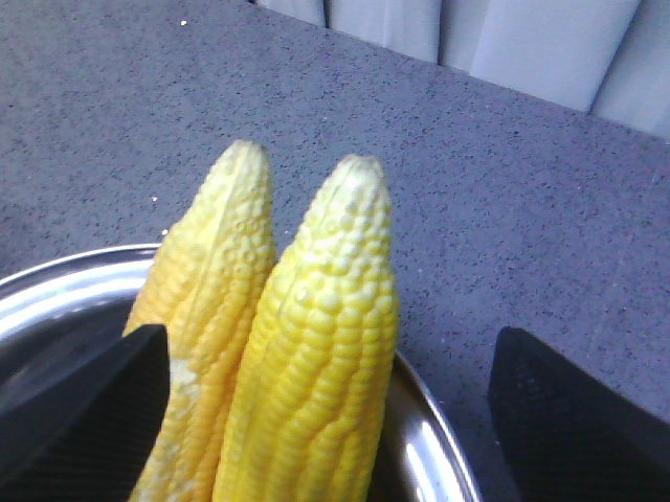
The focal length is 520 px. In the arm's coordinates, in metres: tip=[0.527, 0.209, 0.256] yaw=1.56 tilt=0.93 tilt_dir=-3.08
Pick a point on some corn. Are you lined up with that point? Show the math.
Corn: pixel (300, 438)
Going straight down, the gripper lands at: (342, 391)
Error right in the image ≈ -0.012 m
Error up in the image ≈ -0.009 m
Image right, in the arm's axes = (cos(yaw), sin(yaw)) = (cos(1.56), sin(1.56)) = (0.011, 1.000)
Image up, in the arm's axes = (-sin(yaw), cos(yaw)) = (-1.000, 0.011)
Move = error right × image right + error up × image up = -0.012 × (0.011, 1.000) + (-0.009) × (-1.000, 0.011) = (0.009, -0.012) m
Target = tip + move = (0.527, 0.209) + (0.009, -0.012) = (0.536, 0.197) m
Length of the move = √(0.009² + (-0.012)²) = 0.015 m
Lined up (within 0.02 m)? 0.015 < 0.02, so yes
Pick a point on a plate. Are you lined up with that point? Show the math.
Plate: pixel (61, 295)
Going straight down, the gripper lands at: (342, 391)
Error right in the image ≈ -0.123 m
Error up in the image ≈ 0.058 m
Image right, in the arm's axes = (cos(yaw), sin(yaw)) = (cos(1.56), sin(1.56)) = (0.011, 1.000)
Image up, in the arm's axes = (-sin(yaw), cos(yaw)) = (-1.000, 0.011)
Move = error right × image right + error up × image up = -0.123 × (0.011, 1.000) + 0.058 × (-1.000, 0.011) = (-0.059, -0.122) m
Target = tip + move = (0.527, 0.209) + (-0.059, -0.122) = (0.468, 0.087) m
Length of the move = √((-0.059)² + (-0.122)²) = 0.136 m
Lined up (within 0.02 m)? 0.136 ≥ 0.02, so no
